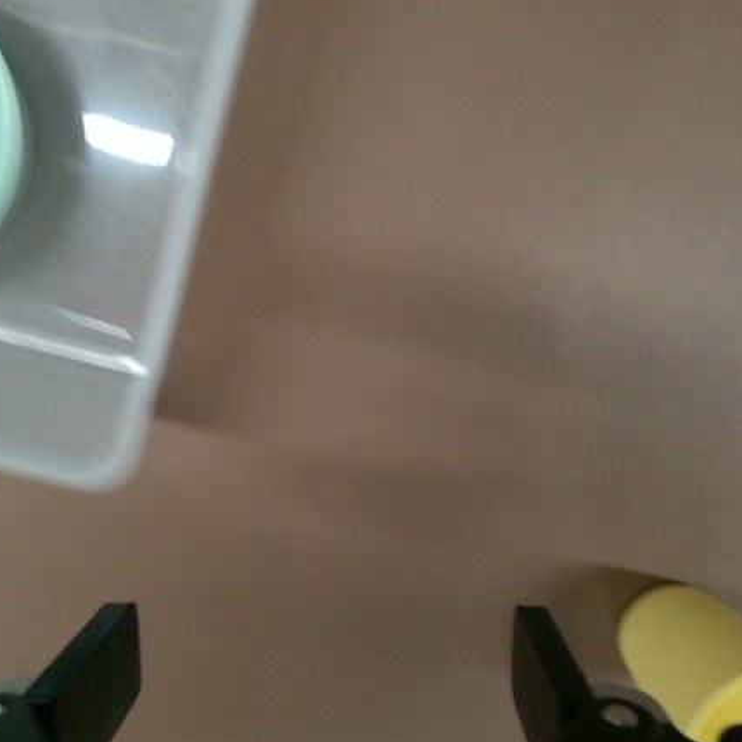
If the gripper had to move its fingertip point to the cup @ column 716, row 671, what x, y, z displacement in inches along the camera axes (x right, y down, z forward) would that be? [6.5, 2.4, 5.2]
